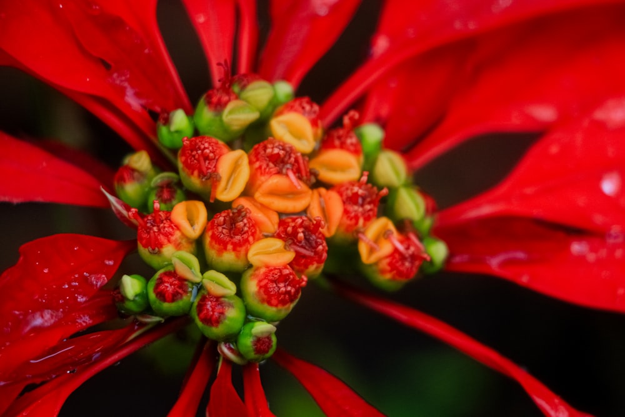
Q: Distance of the cluster of buds @ 267,214 from the lens (centimetres)?
A: About 11.9 cm
Q: Distance of the green bud with red tip @ 218,307 from the lens (centimetres)?
A: About 11.3 cm
Q: Distance of the orange cup-shaped gland @ 284,194 from the lens (centimetres)?
A: About 12.1 cm
Q: Distance of the green flower bud @ 270,291 from the lens (centimetres)?
A: About 11.5 cm
Q: Distance of the spot at 51,251 from the lens (centimetres)?
A: About 11.0 cm
Q: Distance of the spot at 553,110 from the lens (centimetres)?
A: About 13.9 cm
Q: Let me know the depth of the spot at 232,194. Measure in centimetres.
A: About 11.8 cm
